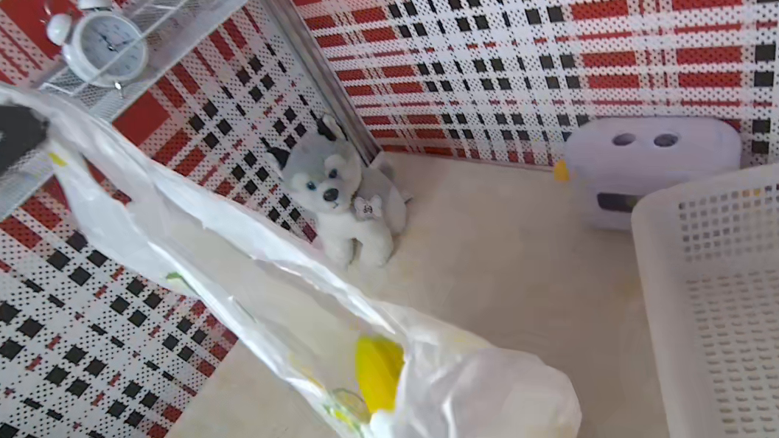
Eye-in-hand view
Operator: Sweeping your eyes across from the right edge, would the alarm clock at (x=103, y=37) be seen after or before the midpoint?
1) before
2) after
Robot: 2)
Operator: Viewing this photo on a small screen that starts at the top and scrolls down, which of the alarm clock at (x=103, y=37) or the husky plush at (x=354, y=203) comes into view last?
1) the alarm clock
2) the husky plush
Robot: 2)
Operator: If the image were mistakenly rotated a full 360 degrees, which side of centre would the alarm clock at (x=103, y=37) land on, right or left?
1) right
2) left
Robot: 2)
